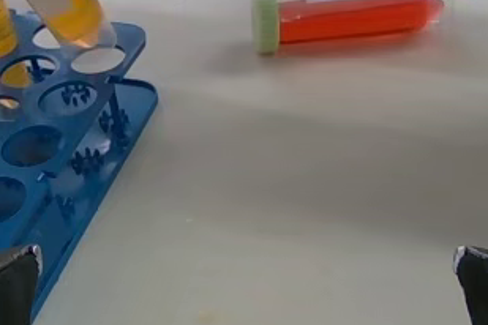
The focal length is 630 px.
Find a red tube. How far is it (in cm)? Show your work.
Pixel: (348, 16)
Endpoints: (254, 25), (441, 13)
Apparent span = sqrt((441 - 254)**2 + (25 - 13)**2) = 187 px
Actual span ~ 11.2 cm
Depth = focal length * actual span / apparent span = 630 * 11.2 / 187 = 37.7 cm
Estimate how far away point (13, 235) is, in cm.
24.1
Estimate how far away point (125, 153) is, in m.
0.33
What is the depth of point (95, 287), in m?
0.28
